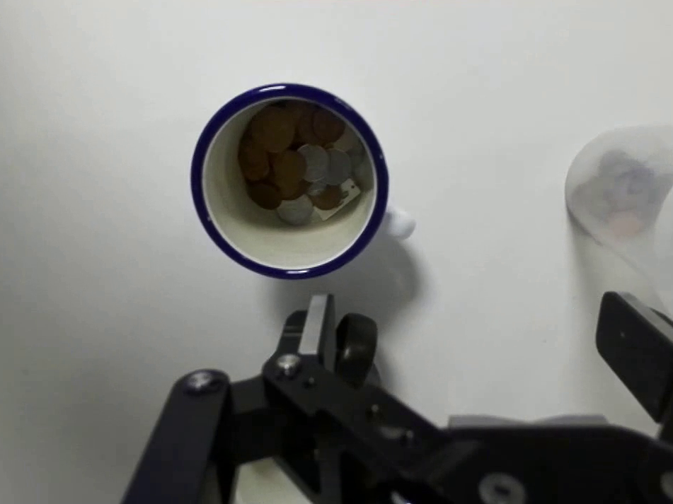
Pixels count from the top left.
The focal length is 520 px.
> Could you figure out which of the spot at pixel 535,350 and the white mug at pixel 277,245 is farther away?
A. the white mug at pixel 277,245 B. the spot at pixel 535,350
B. the spot at pixel 535,350
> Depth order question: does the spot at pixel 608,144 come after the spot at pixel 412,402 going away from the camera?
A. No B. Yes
A. No
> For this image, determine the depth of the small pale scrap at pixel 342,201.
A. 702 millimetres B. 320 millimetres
B. 320 millimetres
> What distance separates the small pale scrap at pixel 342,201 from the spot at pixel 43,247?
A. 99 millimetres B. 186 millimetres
B. 186 millimetres
